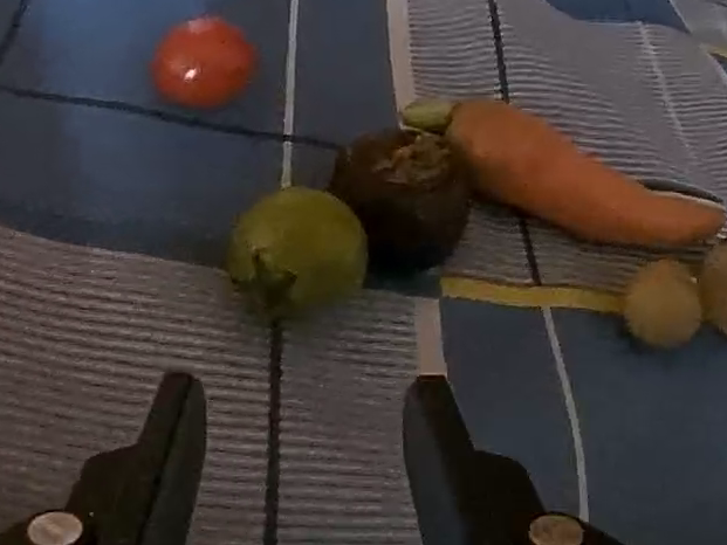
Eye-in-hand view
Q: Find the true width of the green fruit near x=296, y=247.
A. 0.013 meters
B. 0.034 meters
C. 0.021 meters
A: B.
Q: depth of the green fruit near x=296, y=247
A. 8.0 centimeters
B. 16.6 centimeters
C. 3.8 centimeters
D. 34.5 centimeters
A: B.
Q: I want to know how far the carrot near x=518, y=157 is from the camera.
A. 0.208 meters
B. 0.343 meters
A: A.
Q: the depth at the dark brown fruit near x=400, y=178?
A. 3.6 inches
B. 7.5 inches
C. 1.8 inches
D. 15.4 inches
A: B.
